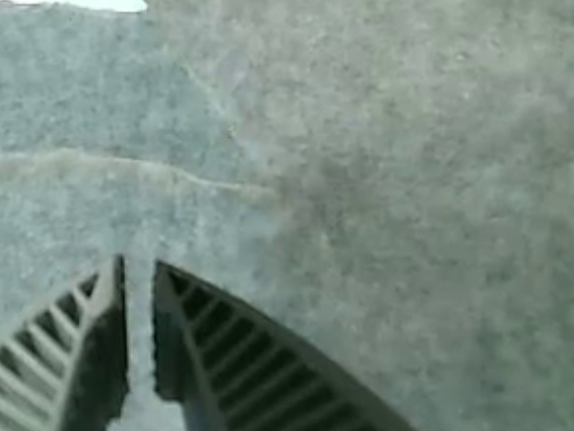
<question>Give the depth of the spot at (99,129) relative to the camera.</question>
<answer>approx. 18 centimetres</answer>
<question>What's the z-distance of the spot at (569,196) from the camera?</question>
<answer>approx. 16 centimetres</answer>
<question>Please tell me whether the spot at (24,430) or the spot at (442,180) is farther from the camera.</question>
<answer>the spot at (442,180)</answer>
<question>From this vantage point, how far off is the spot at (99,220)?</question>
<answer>approx. 17 centimetres</answer>
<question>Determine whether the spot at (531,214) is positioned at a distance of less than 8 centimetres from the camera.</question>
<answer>no</answer>
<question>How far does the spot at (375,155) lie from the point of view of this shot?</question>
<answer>approx. 17 centimetres</answer>
